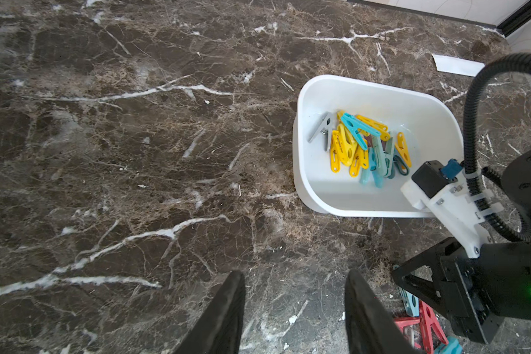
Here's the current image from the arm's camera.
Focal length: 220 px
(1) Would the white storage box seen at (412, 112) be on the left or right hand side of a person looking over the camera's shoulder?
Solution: right
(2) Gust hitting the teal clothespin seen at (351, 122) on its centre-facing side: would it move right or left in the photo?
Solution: right
